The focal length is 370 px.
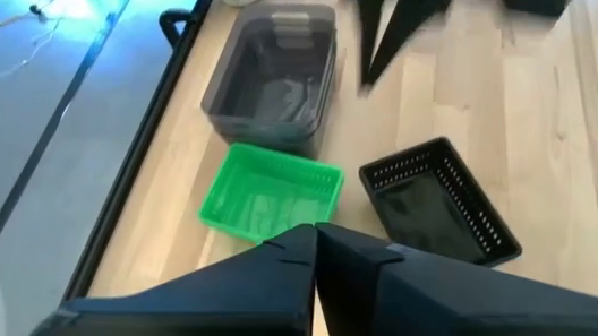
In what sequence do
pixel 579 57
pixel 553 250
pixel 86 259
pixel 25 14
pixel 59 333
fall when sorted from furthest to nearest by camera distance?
1. pixel 25 14
2. pixel 579 57
3. pixel 86 259
4. pixel 553 250
5. pixel 59 333

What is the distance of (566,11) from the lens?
630mm

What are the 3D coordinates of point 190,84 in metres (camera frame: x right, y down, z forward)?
(-0.196, -0.150, 0.655)

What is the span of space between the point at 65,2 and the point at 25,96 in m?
0.852

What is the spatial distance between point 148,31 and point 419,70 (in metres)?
2.076

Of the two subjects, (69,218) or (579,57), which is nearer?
(579,57)

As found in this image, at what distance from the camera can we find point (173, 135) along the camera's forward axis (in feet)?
1.971

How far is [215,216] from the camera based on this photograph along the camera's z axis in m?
0.468

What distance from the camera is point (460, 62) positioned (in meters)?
0.605

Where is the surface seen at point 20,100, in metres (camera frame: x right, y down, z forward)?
(-1.632, -0.400, 2.050)

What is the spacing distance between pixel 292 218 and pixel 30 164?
6.274 feet

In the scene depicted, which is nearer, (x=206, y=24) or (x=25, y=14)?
(x=206, y=24)

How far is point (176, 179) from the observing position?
55.6cm

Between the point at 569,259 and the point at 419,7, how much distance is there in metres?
0.380

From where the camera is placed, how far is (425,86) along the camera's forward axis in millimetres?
588

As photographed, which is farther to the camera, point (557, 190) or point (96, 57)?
point (96, 57)

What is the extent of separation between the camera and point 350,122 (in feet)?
1.874

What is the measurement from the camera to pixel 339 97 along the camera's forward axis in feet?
1.963

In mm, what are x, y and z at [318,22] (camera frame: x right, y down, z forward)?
(27, -207, 530)

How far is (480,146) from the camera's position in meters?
0.524

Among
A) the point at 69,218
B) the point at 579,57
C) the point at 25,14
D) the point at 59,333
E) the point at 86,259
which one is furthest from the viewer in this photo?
the point at 25,14

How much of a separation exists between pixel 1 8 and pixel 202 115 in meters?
2.943

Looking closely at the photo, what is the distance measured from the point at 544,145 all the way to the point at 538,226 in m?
0.122
